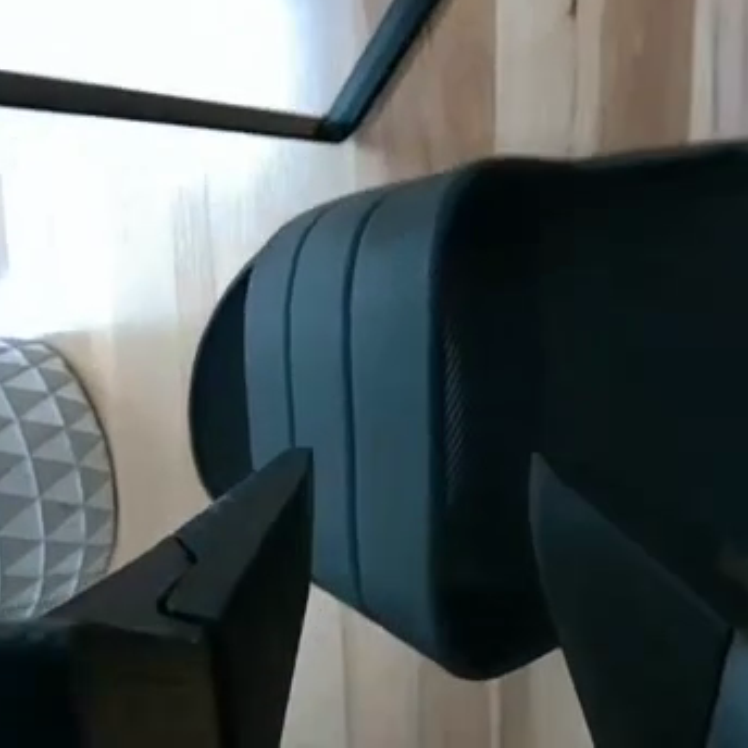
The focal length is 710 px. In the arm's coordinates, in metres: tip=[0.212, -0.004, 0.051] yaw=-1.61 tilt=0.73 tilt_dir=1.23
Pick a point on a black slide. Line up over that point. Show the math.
Black slide: pixel (692, 379)
Where the gripper would land: (467, 471)
Offset right in the picture ~ 0.024 m
Offset up in the picture ~ 0.014 m
Picture right, in the arm's axes = (cos(yaw), sin(yaw)) = (cos(-1.61), sin(-1.61)) = (-0.039, -0.999)
Picture up, in the arm's axes = (-sin(yaw), cos(yaw)) = (0.999, -0.039)
Move = offset right * picture right + offset up * picture up = 0.024 * (-0.039, -0.999) + 0.014 * (0.999, -0.039) = (0.013, -0.025) m
New position = tip + move = (0.212, -0.004) + (0.013, -0.025) = (0.225, -0.029) m
Length of the move = sqrt(0.013**2 + (-0.025)**2) = 0.028 m
Lined up before the move (within 0.02 m)? 0.028 >= 0.02, so no
